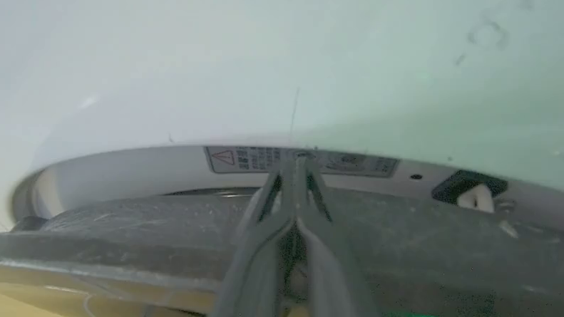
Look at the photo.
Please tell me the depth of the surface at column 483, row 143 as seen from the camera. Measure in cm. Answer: 9.5 centimetres
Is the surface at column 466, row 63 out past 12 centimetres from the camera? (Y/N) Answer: N
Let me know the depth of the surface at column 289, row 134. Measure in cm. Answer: 10.3 centimetres
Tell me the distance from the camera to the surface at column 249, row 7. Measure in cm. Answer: 7.0 centimetres
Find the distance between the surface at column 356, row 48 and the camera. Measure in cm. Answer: 7.5 centimetres
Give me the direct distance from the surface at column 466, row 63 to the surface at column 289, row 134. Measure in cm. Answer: 4.9 centimetres
